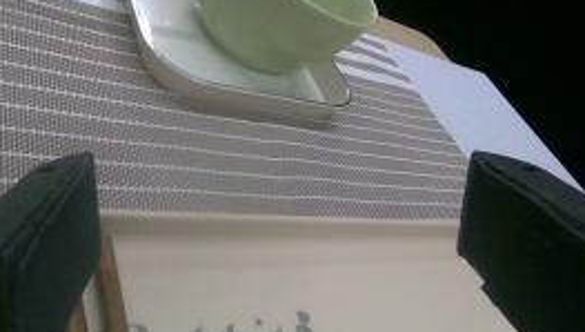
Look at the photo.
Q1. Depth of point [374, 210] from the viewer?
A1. 0.292 metres.

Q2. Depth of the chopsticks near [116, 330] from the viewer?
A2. 0.147 metres.

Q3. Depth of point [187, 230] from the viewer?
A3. 0.191 metres.

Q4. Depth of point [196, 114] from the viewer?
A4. 0.251 metres.

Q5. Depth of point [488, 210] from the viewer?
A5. 0.095 metres.

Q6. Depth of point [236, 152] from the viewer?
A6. 0.251 metres.

